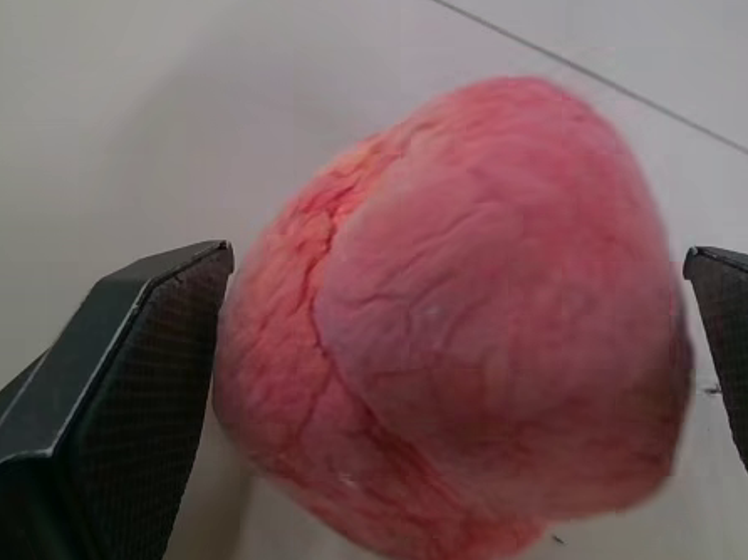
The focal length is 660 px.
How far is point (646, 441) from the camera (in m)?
0.078
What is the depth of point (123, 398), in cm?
6.5
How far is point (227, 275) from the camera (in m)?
0.093
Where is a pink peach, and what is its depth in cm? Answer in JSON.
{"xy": [468, 321], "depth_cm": 6.8}
